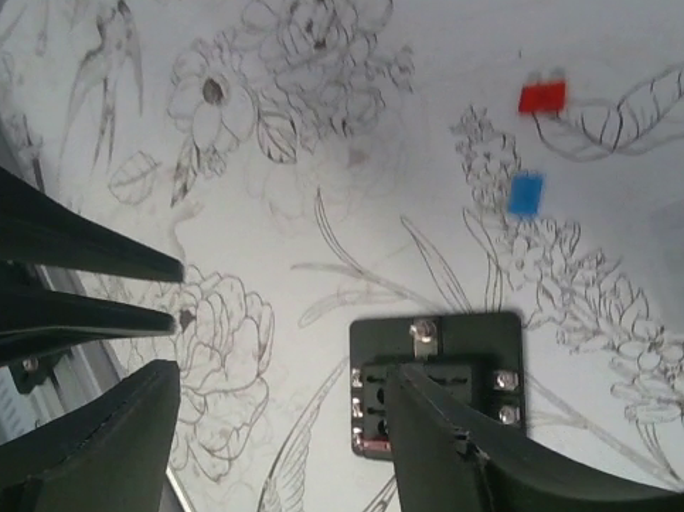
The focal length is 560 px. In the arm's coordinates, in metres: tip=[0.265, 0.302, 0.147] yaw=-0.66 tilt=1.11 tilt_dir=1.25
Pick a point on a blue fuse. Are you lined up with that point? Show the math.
Blue fuse: at (526, 194)
Spot straight below the gripper: (448, 375)
Error right in the picture: about 0.041 m
Error up in the picture: about 0.080 m
Picture right, in the arm's axes = (cos(yaw), sin(yaw)) = (cos(-0.66), sin(-0.66)) = (0.790, -0.613)
Picture up, in the arm's axes = (-sin(yaw), cos(yaw)) = (0.613, 0.790)
Move = error right * picture right + error up * picture up = 0.041 * (0.790, -0.613) + 0.080 * (0.613, 0.790) = (0.081, 0.038) m
Goal = tip + move = (0.265, 0.302) + (0.081, 0.038) = (0.346, 0.340) m
Length of the move = sqrt(0.081^2 + 0.038^2) = 0.089 m
Lined up (within 0.02 m)? 0.089 >= 0.02, so no
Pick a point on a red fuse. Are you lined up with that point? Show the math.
Red fuse: at (544, 98)
Spot straight below the gripper: (448, 375)
Error right in the picture: about 0.052 m
Error up in the picture: about 0.122 m
Picture right, in the arm's axes = (cos(yaw), sin(yaw)) = (cos(-0.66), sin(-0.66)) = (0.790, -0.613)
Picture up, in the arm's axes = (-sin(yaw), cos(yaw)) = (0.613, 0.790)
Move = error right * picture right + error up * picture up = 0.052 * (0.790, -0.613) + 0.122 * (0.613, 0.790) = (0.116, 0.065) m
Goal = tip + move = (0.265, 0.302) + (0.116, 0.065) = (0.381, 0.367) m
Length of the move = sqrt(0.116^2 + 0.065^2) = 0.133 m
Lined up (within 0.02 m)? 0.133 >= 0.02, so no
